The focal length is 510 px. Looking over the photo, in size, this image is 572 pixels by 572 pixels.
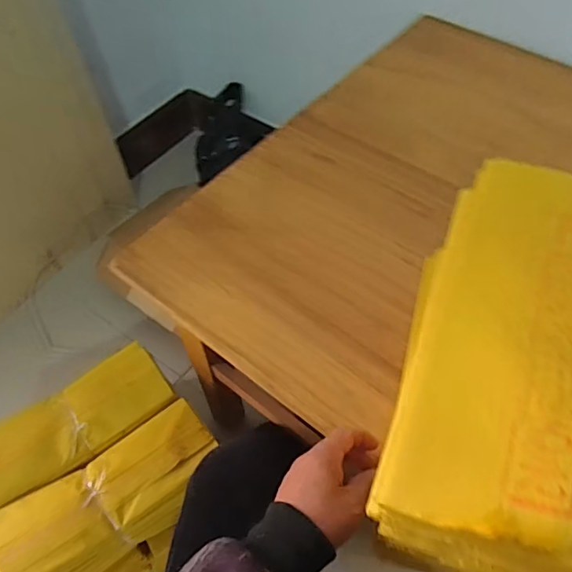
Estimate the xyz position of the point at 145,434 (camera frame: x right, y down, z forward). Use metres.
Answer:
(-0.203, 0.217, 0.707)

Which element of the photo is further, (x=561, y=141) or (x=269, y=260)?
(x=561, y=141)

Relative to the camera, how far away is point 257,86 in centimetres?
128.5

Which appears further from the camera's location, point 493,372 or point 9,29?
point 9,29

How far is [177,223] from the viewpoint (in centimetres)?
61.5

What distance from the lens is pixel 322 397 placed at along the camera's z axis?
1.560 ft

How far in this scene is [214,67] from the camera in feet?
4.129

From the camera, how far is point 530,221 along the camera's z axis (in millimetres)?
421

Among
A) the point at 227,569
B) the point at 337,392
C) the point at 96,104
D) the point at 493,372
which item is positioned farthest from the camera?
the point at 96,104

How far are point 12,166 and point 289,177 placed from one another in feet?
2.175

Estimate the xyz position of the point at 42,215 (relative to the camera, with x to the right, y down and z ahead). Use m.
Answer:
(-0.522, -0.145, 1.090)

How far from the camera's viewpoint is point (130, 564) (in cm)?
69.2

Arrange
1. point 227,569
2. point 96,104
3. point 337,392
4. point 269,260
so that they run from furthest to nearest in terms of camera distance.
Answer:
1. point 96,104
2. point 269,260
3. point 337,392
4. point 227,569

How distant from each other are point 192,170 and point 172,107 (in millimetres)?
152

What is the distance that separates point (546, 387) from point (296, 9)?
1102 mm

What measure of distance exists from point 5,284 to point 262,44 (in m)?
0.787

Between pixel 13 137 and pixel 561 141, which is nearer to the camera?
pixel 561 141

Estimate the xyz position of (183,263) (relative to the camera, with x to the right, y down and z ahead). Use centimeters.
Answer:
(-11.8, -2.3, 58.0)

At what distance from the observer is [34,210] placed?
107.5 cm

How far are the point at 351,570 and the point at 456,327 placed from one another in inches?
22.29

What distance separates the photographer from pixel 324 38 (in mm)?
1230

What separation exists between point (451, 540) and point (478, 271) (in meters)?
0.196

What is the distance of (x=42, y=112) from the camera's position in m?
1.024
